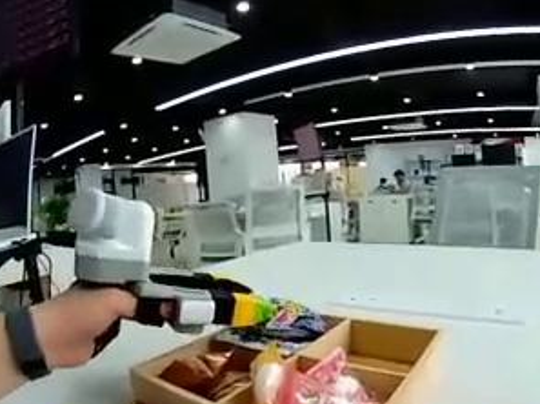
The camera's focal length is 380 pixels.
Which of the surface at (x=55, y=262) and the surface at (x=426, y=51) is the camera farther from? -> the surface at (x=426, y=51)
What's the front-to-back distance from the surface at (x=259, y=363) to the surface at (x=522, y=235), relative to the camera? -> 0.85 m
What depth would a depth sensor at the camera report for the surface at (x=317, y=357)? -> 0.31 m
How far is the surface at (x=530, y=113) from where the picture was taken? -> 5.06 m
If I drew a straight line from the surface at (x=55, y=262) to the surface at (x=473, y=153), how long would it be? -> 5.66 m
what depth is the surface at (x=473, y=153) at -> 5.32 m
